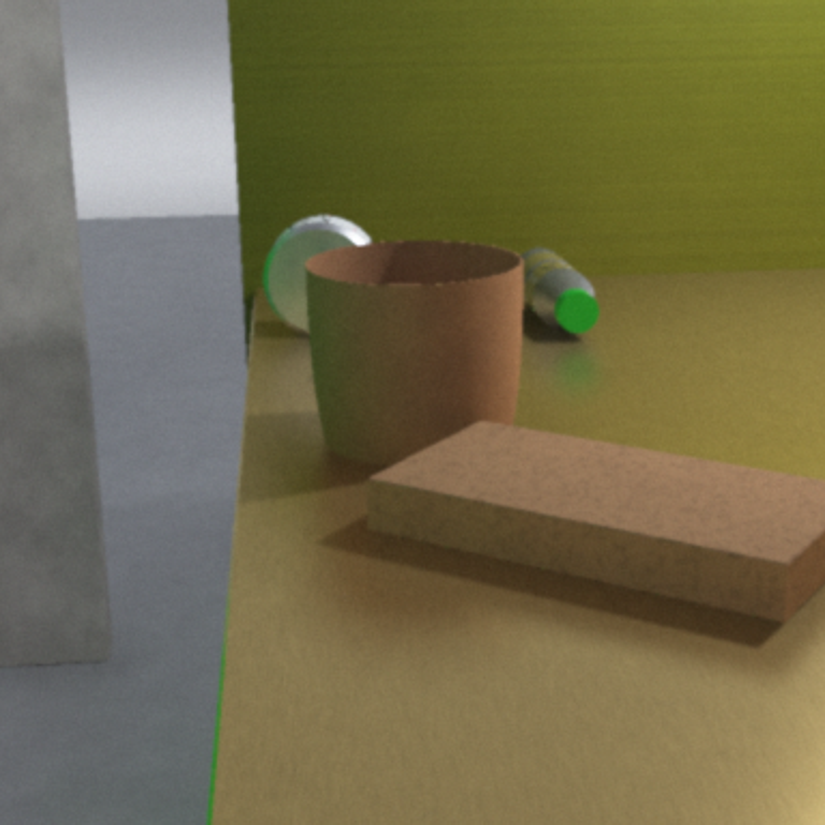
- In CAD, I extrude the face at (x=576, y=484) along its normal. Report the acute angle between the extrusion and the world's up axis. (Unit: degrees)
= 0
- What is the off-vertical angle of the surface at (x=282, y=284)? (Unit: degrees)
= 0
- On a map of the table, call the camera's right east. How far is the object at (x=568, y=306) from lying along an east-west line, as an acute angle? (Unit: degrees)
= 81
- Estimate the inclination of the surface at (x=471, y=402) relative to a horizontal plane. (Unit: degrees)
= 85
